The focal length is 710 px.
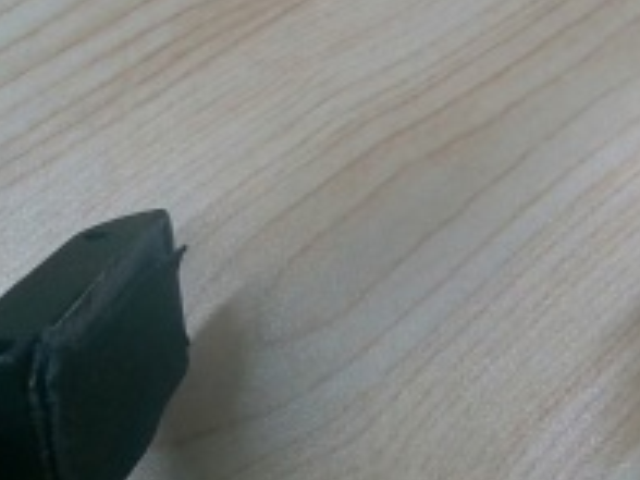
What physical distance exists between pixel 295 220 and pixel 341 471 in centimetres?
4.0

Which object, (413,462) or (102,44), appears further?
(102,44)

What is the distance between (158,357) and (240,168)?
0.044 meters

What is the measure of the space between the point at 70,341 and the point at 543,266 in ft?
0.231

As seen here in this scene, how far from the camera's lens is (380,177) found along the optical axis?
0.117 metres

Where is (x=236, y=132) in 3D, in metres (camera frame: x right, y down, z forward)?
(-0.014, -0.018, 0.124)

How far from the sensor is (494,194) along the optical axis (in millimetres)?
114

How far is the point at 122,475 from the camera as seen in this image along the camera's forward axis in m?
0.077

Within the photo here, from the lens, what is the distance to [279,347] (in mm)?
107

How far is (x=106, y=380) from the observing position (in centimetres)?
7.4

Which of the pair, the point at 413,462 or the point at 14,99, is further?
the point at 14,99

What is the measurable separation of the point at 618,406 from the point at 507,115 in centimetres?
5.2

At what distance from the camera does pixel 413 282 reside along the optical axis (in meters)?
0.109

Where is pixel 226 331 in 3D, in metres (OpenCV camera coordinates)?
(-0.014, 0.014, 0.109)

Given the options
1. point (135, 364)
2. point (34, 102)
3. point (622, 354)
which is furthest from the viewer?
point (34, 102)

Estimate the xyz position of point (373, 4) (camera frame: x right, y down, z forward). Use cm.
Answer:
(1.0, -4.4, 13.3)

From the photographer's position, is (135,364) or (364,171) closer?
(135,364)

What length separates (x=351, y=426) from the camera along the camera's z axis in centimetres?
10.1

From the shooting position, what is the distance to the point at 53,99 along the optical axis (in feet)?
0.429

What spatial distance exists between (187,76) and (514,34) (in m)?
0.059

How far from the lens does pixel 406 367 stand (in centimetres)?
10.3

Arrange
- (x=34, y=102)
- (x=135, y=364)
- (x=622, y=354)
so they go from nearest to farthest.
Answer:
(x=135, y=364), (x=622, y=354), (x=34, y=102)

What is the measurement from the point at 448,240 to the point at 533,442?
0.034 meters
